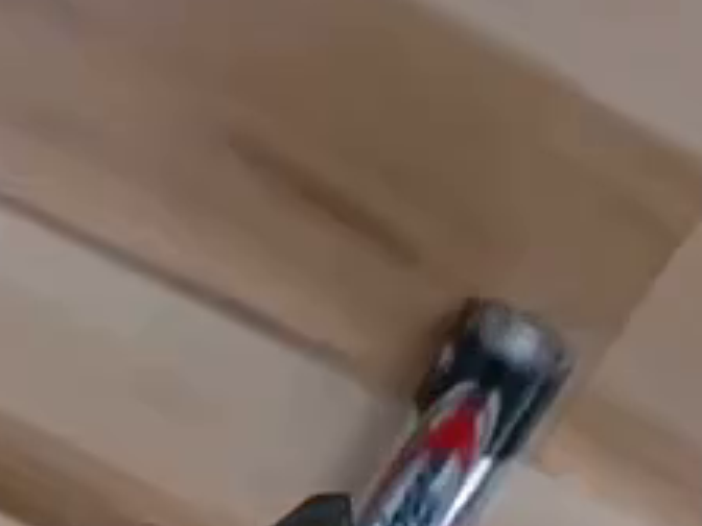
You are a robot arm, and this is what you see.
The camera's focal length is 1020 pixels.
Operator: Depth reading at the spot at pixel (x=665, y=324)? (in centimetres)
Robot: 11.6
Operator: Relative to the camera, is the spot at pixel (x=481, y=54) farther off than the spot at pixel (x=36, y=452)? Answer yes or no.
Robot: No
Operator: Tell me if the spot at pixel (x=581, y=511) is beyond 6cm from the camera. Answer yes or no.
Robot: Yes
